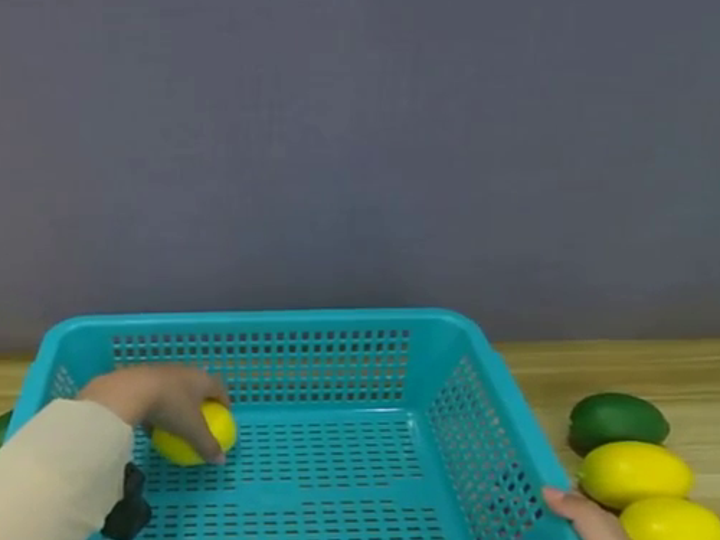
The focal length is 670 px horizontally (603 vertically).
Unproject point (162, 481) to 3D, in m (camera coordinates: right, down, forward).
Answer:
(-0.155, 0.187, 0.501)

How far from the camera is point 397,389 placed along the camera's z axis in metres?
0.60

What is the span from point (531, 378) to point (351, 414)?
0.665ft

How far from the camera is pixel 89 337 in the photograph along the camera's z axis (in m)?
0.51

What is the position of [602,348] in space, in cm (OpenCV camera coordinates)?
(25.3, 9.6, 76.9)

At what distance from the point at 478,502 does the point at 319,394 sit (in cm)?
16.8

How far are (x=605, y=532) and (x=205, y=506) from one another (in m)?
0.27

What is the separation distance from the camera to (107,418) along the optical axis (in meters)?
0.36

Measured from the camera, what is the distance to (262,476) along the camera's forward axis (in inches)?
20.55

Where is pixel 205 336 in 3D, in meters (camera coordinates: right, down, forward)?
(-0.129, 0.061, 0.549)

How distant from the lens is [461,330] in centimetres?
55.4

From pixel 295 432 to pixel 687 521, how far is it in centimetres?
28.8

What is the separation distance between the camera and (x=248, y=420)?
22.53 inches

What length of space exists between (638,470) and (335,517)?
22.8 centimetres

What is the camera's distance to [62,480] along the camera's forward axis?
31.4cm

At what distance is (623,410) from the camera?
581 millimetres

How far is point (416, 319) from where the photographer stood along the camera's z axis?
57.8cm
